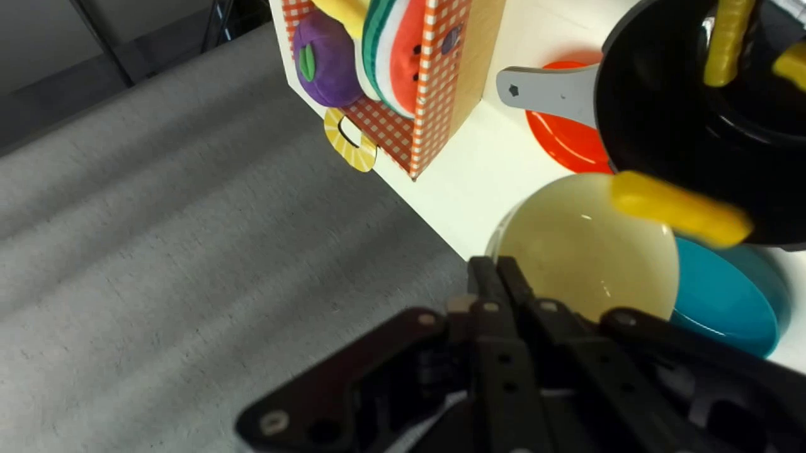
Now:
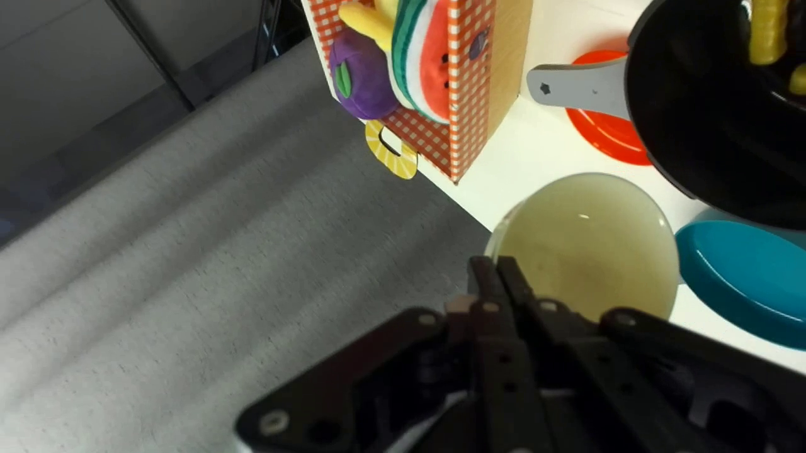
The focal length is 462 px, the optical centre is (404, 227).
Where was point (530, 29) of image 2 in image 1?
[499, 34]
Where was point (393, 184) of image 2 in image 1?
[342, 181]
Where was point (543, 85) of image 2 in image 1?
[511, 87]
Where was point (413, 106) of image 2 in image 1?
[379, 96]
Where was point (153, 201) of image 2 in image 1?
[79, 176]
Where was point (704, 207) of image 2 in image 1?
hidden
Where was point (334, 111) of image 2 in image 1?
[286, 102]
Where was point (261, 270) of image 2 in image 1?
[195, 258]
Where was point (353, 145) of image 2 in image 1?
[304, 139]
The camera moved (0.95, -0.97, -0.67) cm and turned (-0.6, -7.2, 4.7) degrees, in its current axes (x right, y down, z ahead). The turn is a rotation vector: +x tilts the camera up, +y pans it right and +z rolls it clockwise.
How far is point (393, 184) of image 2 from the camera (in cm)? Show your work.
In image 1: (342, 181)
Lens distortion: small
With the camera's turn undone = (342, 181) rotated by (0.6, 7.2, -4.7) degrees = (397, 179)
Shift in y = 179 − 184 = -5 px, too small to triangulate
Estimated depth ≈ 125.1 cm
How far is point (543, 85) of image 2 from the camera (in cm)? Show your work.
In image 1: (511, 87)
Lens distortion: small
With the camera's turn undone = (511, 87) rotated by (0.6, 7.2, -4.7) degrees = (562, 65)
Shift in y = 65 − 85 = -20 px
Pixels from centre = 65 − 227 = -162 px
Depth = (focal length × move down − pixels from centre × move ahead) ÷ shift = (462 × (-0.97) − (-162) × (-0.67)) ÷ (-20) = (-448.14 − 108.54) ÷ (-20) = -556.68 ÷ (-20) = 27.8 cm
